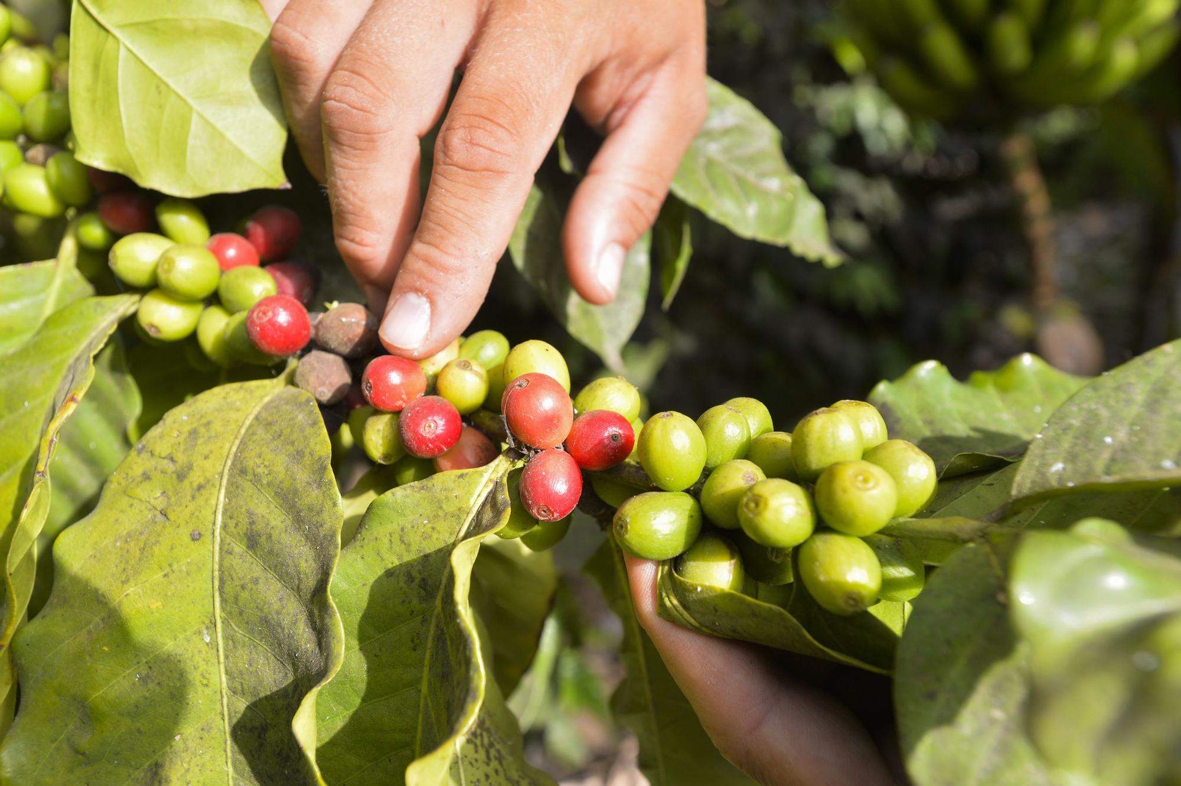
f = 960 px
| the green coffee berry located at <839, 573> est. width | 15 mm |
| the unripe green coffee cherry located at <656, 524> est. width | 12 mm |
